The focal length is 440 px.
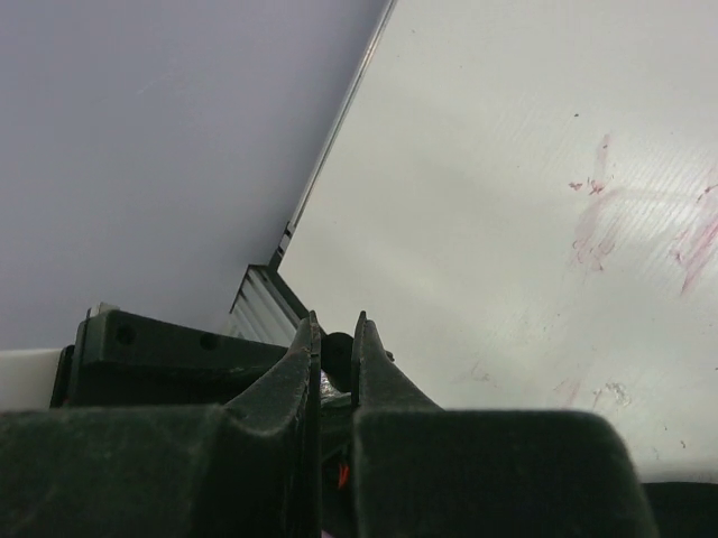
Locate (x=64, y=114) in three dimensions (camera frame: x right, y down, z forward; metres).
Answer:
(-0.295, -0.155, 0.431)

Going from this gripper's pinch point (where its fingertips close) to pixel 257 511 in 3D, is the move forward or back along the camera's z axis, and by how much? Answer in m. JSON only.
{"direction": "back", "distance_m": 0.098}

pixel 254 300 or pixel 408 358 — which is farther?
pixel 254 300

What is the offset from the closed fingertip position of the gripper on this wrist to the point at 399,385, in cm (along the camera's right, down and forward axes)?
(1.4, 0.4, -5.9)

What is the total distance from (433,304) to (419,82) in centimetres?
23.5

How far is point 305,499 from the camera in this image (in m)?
0.07

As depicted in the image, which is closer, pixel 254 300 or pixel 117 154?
pixel 117 154

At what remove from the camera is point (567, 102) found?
1.146 feet

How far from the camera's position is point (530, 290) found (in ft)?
1.18

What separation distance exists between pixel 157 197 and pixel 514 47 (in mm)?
424

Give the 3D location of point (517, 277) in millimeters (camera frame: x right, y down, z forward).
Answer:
(131, 5, 369)

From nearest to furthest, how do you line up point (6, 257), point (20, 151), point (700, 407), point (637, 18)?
point (700, 407) < point (637, 18) < point (20, 151) < point (6, 257)

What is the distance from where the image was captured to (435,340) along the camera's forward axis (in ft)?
1.39

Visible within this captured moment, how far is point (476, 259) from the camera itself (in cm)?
39.9

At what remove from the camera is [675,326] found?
0.943 feet

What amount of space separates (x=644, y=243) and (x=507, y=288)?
10.7 centimetres

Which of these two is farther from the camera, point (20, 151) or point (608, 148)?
point (20, 151)

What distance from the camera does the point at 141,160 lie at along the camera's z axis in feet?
1.63

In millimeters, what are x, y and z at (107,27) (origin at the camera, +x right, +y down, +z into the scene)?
(-242, -231, 412)

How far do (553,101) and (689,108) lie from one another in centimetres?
9.6

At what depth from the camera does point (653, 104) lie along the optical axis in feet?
1.00

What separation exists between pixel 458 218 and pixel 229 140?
305 millimetres

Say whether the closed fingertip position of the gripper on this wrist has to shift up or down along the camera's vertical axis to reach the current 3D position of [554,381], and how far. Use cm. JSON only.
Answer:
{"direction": "down", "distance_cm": 6.6}

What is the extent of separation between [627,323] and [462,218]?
165 mm

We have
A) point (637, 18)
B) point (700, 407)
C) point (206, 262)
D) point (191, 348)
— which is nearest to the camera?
point (191, 348)

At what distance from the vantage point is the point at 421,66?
0.46m

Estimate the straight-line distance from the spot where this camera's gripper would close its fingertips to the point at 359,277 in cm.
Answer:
35.6
